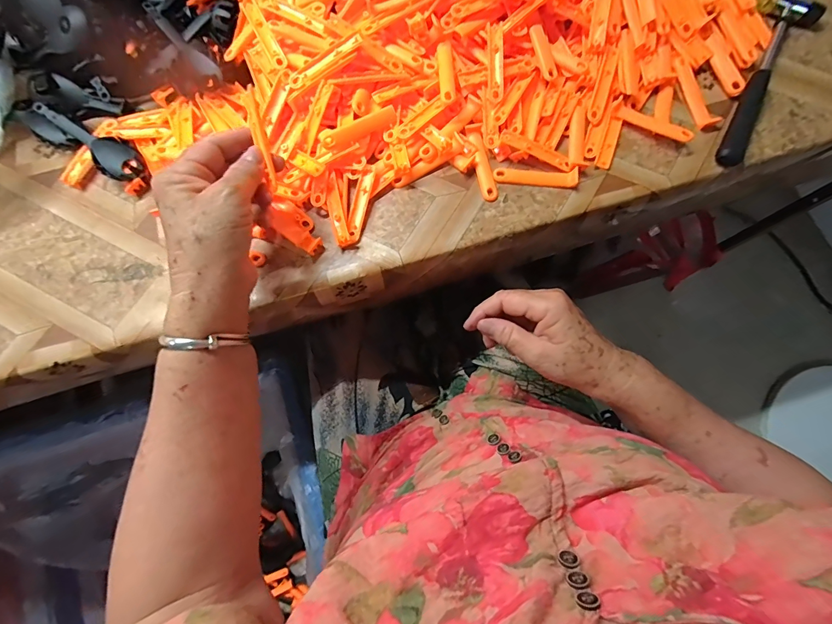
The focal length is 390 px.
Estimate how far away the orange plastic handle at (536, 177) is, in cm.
36.6
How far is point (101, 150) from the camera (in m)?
0.362
